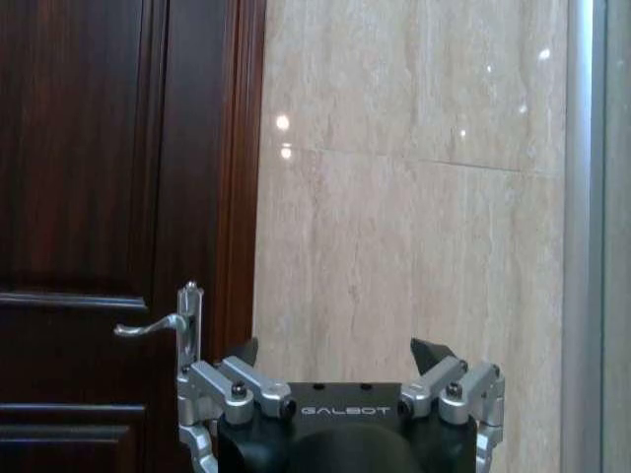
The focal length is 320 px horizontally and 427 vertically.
From the camera, how far is the wall near (x=414, y=196) in inches? Reply in plain English.
Seen from the camera, the wall near (x=414, y=196) lies at a depth of 19.8 inches.
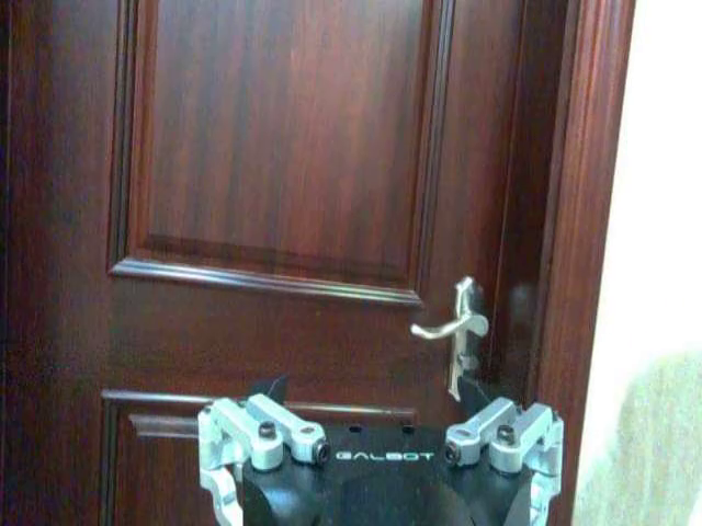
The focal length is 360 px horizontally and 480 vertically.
From the camera, how far is the spot at (x=425, y=378) in inches? Reply in plain English.
Seen from the camera, the spot at (x=425, y=378) lies at a depth of 21.3 inches.
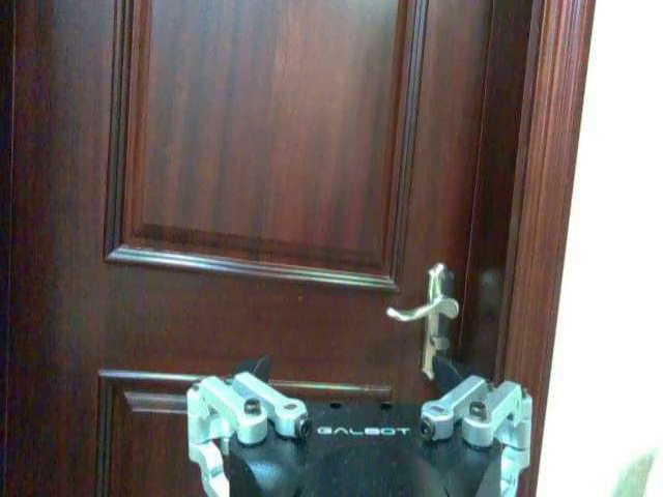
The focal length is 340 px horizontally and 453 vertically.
From the camera, how far is the spot at (x=306, y=192) in inches? Reply in plain English.
Seen from the camera, the spot at (x=306, y=192) lies at a depth of 20.0 inches.
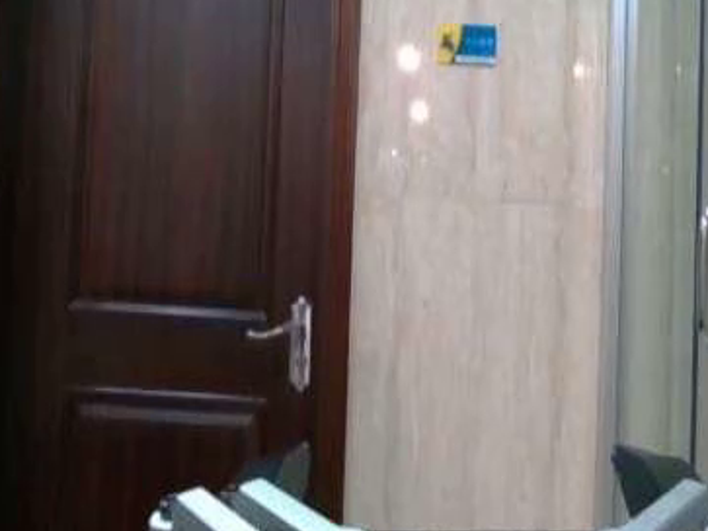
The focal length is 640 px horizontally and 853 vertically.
From the camera, how far is the small blue sign near (x=467, y=41) in inches? Reply in plain English.
Seen from the camera, the small blue sign near (x=467, y=41) lies at a depth of 49.8 inches.
